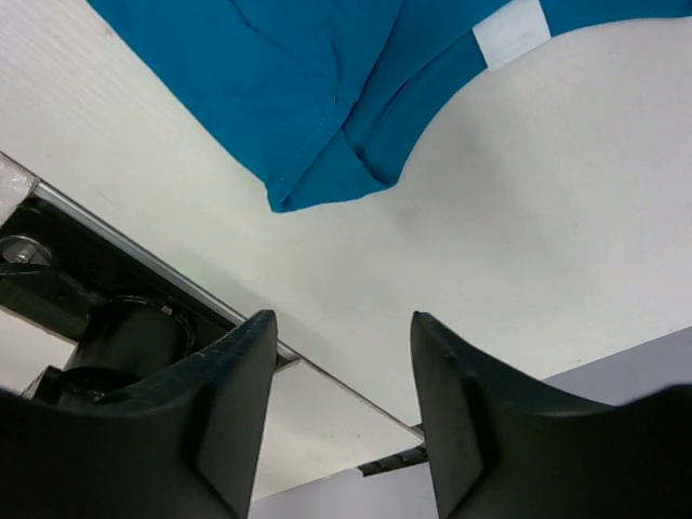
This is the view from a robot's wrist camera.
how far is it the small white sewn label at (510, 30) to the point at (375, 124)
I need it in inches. 2.6 inches
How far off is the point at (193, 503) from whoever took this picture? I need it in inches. 2.8 inches
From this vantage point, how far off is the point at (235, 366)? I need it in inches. 3.8 inches
